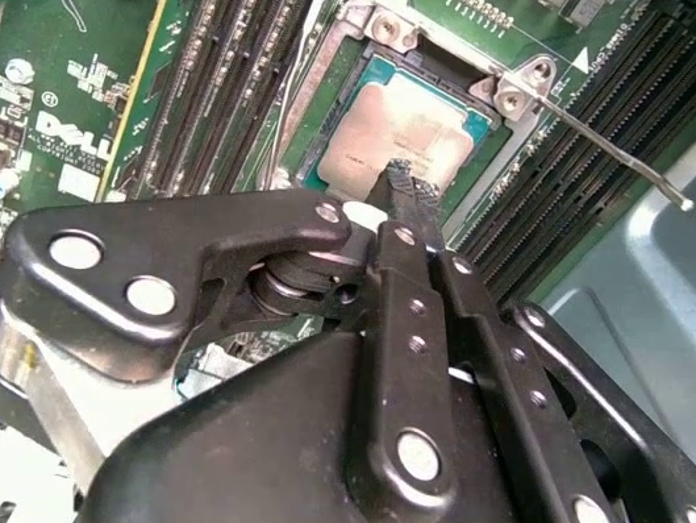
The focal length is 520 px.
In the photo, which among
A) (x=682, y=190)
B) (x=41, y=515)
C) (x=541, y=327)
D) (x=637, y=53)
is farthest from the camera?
(x=41, y=515)

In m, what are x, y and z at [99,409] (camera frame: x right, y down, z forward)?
(-0.030, 0.018, 0.064)

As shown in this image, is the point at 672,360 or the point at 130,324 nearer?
the point at 130,324

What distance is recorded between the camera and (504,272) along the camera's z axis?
0.685 ft

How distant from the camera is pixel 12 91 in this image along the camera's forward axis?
173mm

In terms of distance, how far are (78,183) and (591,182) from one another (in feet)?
0.62

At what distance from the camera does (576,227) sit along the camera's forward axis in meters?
0.20

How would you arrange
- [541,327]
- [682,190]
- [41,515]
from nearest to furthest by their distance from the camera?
1. [541,327]
2. [682,190]
3. [41,515]

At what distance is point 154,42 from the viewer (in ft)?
0.44

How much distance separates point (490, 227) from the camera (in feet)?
0.64

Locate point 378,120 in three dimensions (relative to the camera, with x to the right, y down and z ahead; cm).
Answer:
(1.0, -4.6, 16.8)

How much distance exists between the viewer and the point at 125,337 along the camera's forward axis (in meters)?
0.06

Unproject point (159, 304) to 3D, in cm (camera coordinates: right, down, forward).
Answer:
(-2.5, 0.6, 6.9)

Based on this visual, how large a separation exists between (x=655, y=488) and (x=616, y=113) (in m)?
0.12

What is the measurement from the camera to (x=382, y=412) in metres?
0.07

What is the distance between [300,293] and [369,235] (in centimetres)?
2.4

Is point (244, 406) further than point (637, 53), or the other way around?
point (637, 53)

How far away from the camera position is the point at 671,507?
0.274 feet

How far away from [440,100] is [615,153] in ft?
0.19

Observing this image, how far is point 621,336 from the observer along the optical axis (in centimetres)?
17.7

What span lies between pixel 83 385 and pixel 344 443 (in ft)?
0.11

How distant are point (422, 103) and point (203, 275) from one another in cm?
10.9

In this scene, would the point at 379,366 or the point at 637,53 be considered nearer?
the point at 379,366
